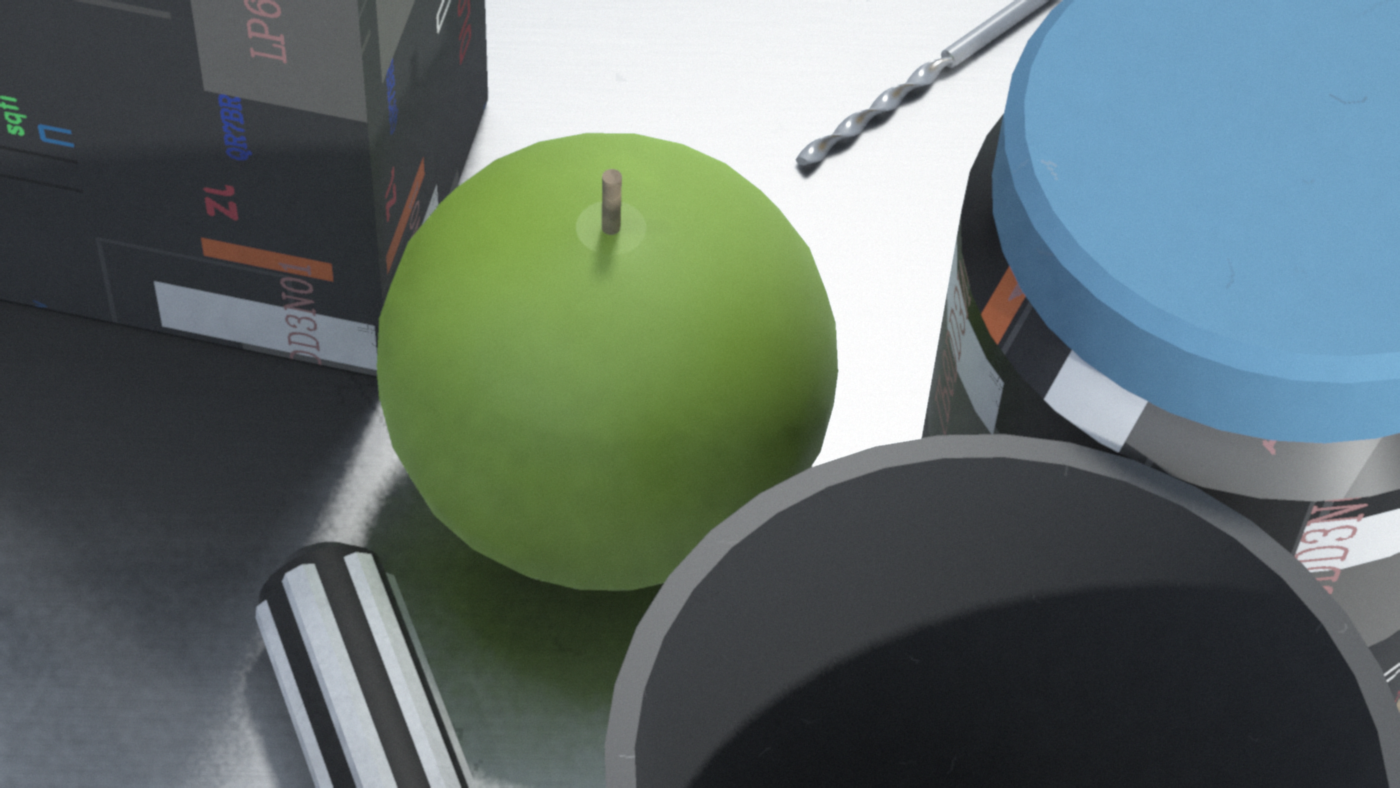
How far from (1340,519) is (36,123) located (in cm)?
18.7

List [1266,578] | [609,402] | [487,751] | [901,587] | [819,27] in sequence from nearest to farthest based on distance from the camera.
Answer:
[1266,578]
[901,587]
[609,402]
[487,751]
[819,27]

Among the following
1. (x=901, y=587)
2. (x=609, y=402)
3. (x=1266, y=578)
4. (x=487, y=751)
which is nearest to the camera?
(x=1266, y=578)

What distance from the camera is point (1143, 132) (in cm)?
31.7

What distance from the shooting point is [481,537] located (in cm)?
38.2

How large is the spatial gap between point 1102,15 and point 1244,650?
2.90 inches

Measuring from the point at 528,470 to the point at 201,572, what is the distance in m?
0.06

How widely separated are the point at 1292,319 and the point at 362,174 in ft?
0.46

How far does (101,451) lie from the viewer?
41.8 cm

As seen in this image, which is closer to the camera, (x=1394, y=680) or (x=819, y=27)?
(x=1394, y=680)

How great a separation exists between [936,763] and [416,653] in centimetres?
7.7

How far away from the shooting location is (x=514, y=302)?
0.37m

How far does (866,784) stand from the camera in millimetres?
351

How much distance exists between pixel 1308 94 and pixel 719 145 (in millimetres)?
150

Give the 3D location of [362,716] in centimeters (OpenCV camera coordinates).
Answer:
(-4.4, 4.2, 37.3)

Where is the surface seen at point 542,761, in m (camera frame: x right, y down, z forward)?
(-0.021, 0.050, 0.391)

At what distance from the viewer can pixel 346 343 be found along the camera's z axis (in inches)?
16.60

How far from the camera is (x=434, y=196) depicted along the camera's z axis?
1.419ft

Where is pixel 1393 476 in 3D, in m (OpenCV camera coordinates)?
(0.076, 0.009, 0.315)

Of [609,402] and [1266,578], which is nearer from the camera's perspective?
[1266,578]

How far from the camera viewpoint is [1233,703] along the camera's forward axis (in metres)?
0.32

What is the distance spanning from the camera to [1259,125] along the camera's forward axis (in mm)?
318
